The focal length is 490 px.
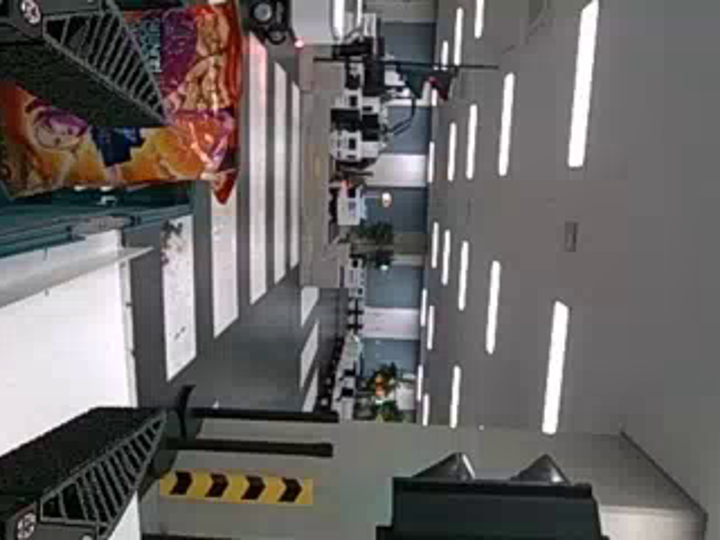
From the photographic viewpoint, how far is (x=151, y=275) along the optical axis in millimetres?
2325

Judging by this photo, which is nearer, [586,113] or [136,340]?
[136,340]

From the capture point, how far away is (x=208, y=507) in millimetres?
2498

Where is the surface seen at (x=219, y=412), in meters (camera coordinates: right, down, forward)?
(-0.823, 0.836, 2.832)

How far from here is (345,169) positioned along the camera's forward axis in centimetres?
1007.9

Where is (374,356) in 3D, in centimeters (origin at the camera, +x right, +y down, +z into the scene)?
(39.0, 239.0, 1351.2)

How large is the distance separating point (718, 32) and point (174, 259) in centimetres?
299.5

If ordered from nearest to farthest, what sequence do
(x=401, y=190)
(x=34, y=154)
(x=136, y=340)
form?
(x=34, y=154), (x=136, y=340), (x=401, y=190)

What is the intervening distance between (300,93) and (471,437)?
4.791m

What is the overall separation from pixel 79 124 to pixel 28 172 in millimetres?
62

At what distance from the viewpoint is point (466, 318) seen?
8.313 meters

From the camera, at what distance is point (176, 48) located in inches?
15.45

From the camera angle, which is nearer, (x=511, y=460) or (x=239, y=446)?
(x=239, y=446)

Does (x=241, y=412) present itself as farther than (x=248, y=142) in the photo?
No

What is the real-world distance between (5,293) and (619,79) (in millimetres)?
3877

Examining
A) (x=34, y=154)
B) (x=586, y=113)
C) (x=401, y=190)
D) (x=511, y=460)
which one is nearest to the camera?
(x=34, y=154)

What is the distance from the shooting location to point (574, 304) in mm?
3985

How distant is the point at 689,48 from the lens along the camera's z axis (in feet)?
8.693

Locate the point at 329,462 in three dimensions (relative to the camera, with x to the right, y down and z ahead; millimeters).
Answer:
(-173, 1080, 2733)

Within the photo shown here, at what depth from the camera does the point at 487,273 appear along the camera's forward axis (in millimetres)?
7078

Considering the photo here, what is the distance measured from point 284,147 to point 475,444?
3.717m

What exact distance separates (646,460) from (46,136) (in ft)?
10.937

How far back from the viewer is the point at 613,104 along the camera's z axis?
3.469 meters
